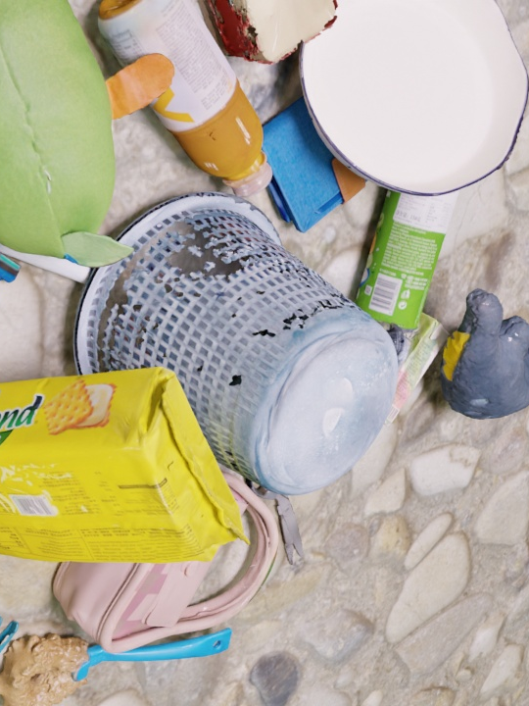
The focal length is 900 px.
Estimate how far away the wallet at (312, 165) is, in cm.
80.8
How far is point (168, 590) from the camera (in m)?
0.83
